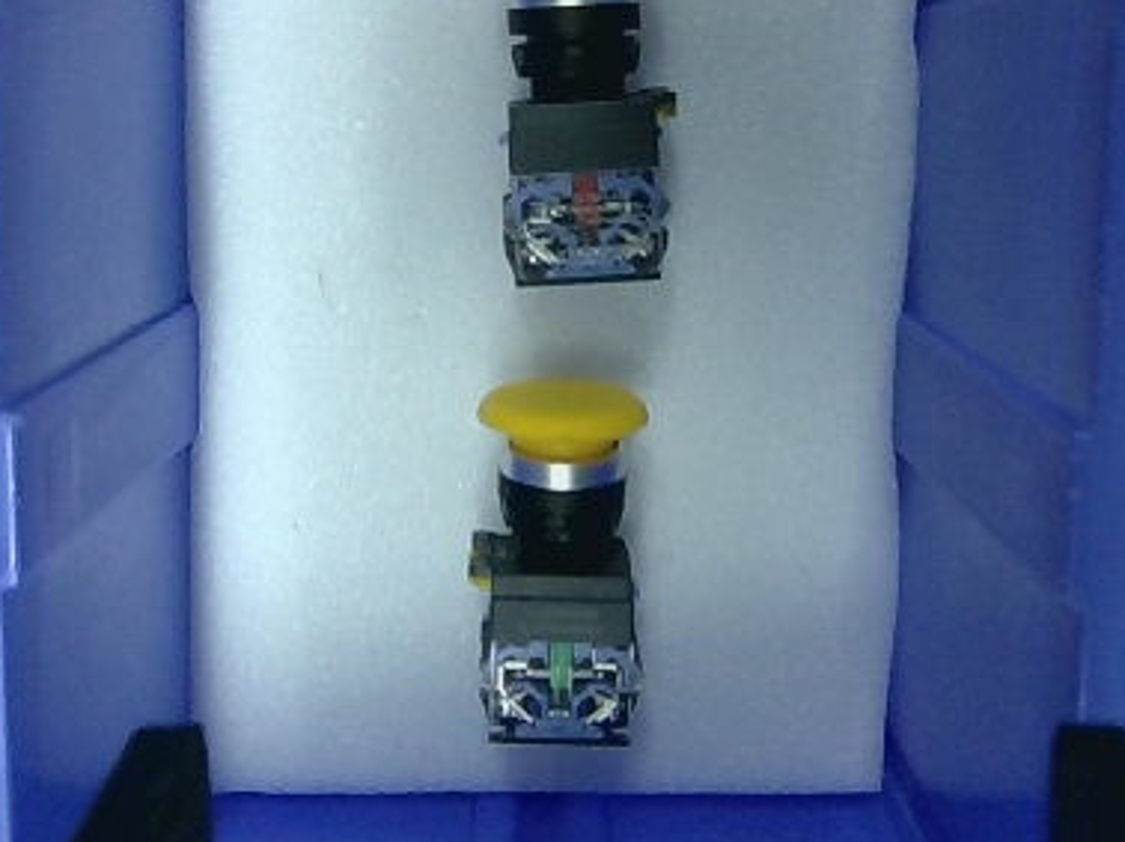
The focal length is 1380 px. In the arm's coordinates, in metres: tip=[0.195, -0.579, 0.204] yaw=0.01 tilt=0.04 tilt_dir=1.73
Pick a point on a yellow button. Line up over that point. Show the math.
Yellow button: at (558, 421)
Where the gripper would land: (601, 470)
Gap right in the image: about -0.009 m
Gap up in the image: about 0.010 m
Image right, in the arm's axes = (cos(yaw), sin(yaw)) = (cos(0.01), sin(0.01)) = (1.000, 0.010)
Image up, in the arm's axes = (-sin(yaw), cos(yaw)) = (-0.010, 1.000)
Move = gap right * image right + gap up * image up = -0.009 * (1.000, 0.010) + 0.010 * (-0.010, 1.000) = (-0.009, 0.010) m
New position = tip + move = (0.195, -0.579) + (-0.009, 0.010) = (0.186, -0.569) m
Distance to move = sqrt((-0.009)^2 + 0.010^2) = 0.013 m
Lined up to begin with (within 0.02 m)? 0.013 < 0.02, so yes
